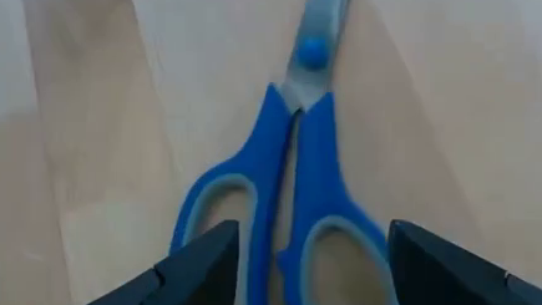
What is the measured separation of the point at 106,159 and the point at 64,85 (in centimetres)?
4.0

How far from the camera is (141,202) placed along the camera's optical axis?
14.7 centimetres

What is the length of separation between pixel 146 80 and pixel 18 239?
0.077 m

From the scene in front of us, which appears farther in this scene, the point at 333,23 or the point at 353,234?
the point at 333,23

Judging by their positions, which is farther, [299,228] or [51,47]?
[51,47]

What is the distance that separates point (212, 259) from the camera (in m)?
0.080

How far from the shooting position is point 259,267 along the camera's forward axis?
0.416ft

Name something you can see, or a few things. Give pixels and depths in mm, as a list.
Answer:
- blue-handled scissors (290,259): 127 mm

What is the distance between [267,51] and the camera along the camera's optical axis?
16.2cm

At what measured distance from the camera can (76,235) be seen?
0.145 meters

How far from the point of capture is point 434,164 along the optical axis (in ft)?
0.464

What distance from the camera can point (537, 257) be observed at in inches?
5.06

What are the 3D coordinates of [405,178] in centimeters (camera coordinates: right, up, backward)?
(4.7, -0.9, -14.1)

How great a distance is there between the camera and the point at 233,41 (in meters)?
0.165

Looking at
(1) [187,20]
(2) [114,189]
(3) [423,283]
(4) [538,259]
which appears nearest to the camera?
(3) [423,283]

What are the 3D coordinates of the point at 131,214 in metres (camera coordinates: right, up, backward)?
(-0.051, -0.023, -0.145)

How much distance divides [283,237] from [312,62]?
0.216 feet

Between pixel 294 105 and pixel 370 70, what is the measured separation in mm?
34
